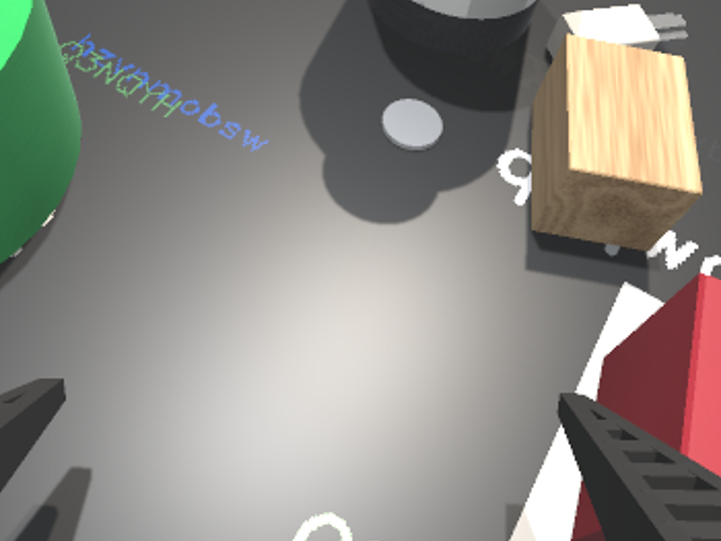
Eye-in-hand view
Input: What distance separates the block at pixel [612, 145] from the camera? Measure in inches.
Output: roughly 7.2 inches
Input: Tell me the distance from the viewpoint to the plug at pixel [623, 29]. Measure in inches.
Output: roughly 9.0 inches
Input: is the surface at [472, 356] closer than 13 inches to the camera
True or false?
Output: true
Input: Which is closer: the surface at [275, 93], the surface at [233, 272]?
Output: the surface at [233, 272]
Input: Which has the larger distance to the camera, the surface at [427, 85] or the surface at [684, 196]?
Output: the surface at [427, 85]
Input: Which is the closer of the two, the surface at [588, 177] or the coin at pixel [413, 124]?
Output: the surface at [588, 177]
Input: What's the depth of the surface at [670, 114] in this frame? Measure in inches.
Output: roughly 7.5 inches
